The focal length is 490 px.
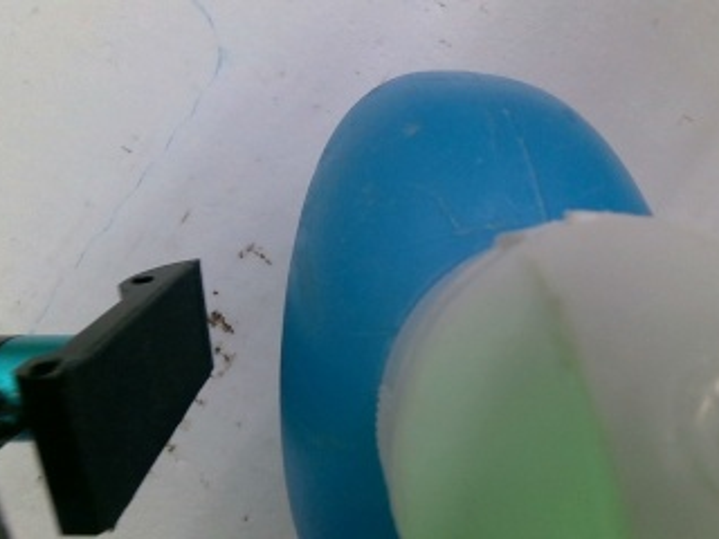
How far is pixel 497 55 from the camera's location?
0.758 feet

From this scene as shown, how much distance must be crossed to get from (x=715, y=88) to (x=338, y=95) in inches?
7.60

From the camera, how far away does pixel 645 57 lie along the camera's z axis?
0.236 meters

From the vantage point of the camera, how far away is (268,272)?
0.216 m

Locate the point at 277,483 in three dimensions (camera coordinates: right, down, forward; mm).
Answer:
(-34, 91, 208)

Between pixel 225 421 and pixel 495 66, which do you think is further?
pixel 495 66

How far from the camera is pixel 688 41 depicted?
239 millimetres

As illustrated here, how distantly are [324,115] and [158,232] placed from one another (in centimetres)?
8.9

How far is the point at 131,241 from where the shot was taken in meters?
0.213

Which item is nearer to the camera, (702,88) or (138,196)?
(138,196)

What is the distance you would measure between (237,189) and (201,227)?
0.074 feet

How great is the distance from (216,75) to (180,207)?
0.062 metres

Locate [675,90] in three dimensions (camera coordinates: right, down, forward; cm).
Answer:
(16.0, -9.1, 23.6)

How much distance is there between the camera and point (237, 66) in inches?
8.77

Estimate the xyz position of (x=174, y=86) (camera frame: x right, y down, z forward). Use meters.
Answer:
(-0.082, -0.081, 0.220)

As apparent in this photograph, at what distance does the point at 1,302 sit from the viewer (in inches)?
8.18

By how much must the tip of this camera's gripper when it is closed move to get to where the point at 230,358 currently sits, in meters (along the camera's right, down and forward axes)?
(-0.071, 0.030, 0.099)

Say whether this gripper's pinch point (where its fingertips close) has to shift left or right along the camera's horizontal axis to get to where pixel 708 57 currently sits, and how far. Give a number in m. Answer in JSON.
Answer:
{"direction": "right", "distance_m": 0.164}

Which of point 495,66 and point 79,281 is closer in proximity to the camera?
point 79,281

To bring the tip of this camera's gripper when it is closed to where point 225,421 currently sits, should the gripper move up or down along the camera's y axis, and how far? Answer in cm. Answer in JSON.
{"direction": "down", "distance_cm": 5.6}

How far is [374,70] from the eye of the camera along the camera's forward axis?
0.743 feet

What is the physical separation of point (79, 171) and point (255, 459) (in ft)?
0.470

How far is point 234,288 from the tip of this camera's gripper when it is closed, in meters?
0.123

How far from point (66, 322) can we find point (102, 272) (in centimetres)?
2.5

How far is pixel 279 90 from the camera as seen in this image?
223 mm
